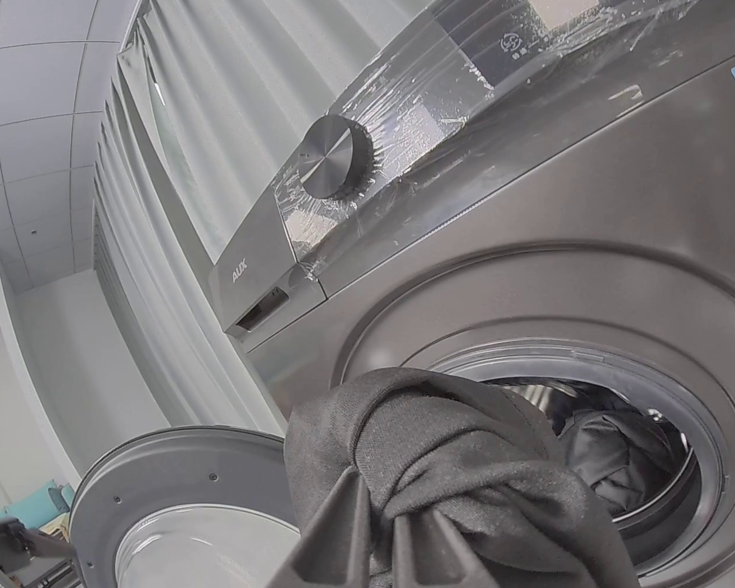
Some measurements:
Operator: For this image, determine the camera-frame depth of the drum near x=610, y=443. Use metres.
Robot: 0.298 metres.
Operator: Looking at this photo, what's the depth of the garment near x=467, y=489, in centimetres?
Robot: 6.5 centimetres, roughly.
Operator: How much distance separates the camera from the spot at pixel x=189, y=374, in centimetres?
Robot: The camera is 183.3 centimetres from the spot at pixel x=189, y=374.
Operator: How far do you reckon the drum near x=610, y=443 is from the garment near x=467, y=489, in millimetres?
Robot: Estimated: 396 millimetres.
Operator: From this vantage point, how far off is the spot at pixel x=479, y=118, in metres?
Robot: 0.145 metres.
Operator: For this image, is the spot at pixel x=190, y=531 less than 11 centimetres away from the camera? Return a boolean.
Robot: false
